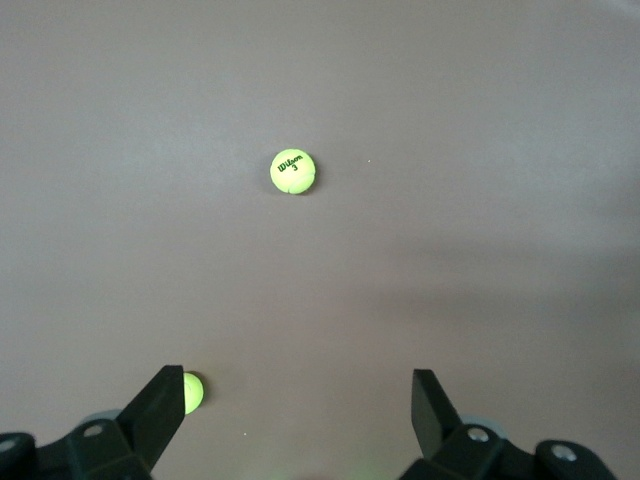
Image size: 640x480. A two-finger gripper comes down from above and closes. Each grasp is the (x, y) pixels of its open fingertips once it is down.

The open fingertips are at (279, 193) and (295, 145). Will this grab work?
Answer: Yes

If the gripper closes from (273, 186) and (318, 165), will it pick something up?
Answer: Yes

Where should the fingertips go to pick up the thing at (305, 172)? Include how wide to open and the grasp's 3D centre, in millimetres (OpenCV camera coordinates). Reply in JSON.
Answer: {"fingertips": [[281, 196], [306, 146]], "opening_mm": 86, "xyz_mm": [-45, -113, 606]}

